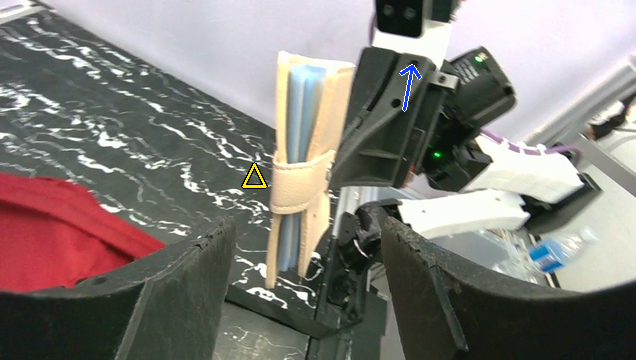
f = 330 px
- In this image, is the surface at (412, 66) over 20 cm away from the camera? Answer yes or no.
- Yes.
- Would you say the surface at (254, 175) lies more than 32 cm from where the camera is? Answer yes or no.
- Yes.
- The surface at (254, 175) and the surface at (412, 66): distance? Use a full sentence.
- A string stretched from the surface at (254, 175) to the surface at (412, 66) would measure 43.5 cm.
